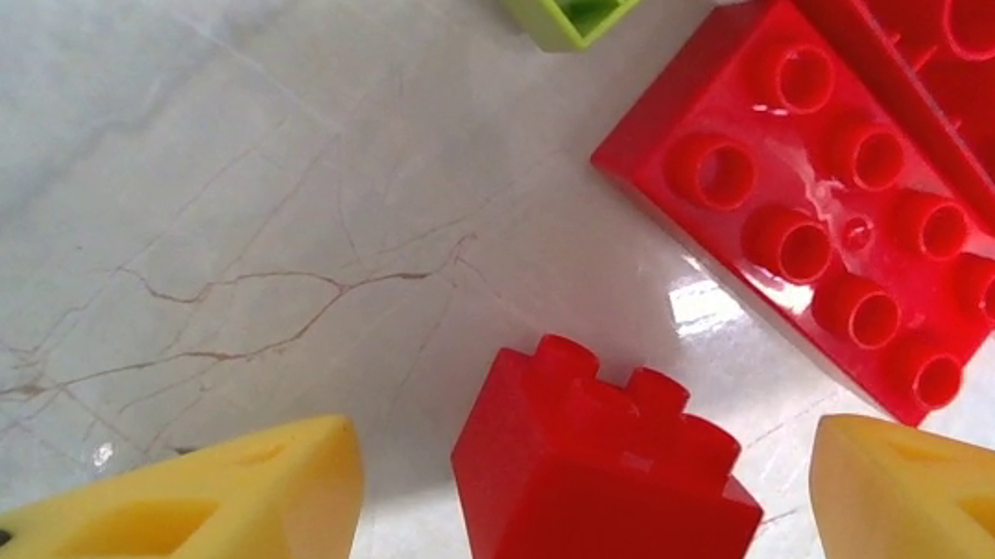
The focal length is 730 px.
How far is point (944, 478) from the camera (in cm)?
7.1
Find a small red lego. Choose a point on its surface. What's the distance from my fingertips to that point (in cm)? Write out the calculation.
Where the fingertips would meet: at (586, 453), depth ≈ 9.3 cm
Small red lego: at (604, 504), depth ≈ 8.3 cm
Ahead = object depth - fingertip depth = 8.3 - 9.3 = -1.0 cm
Right of the fingertips ≈ 0.2 cm
Down from the fingertips ≈ 0.2 cm
Straight-line distance = √(ahead² + right² + down²) = √((-1.0)² + 0.2² + 0.2²) = 1.0 cm
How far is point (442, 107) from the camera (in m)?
0.102
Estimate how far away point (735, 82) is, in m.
0.093
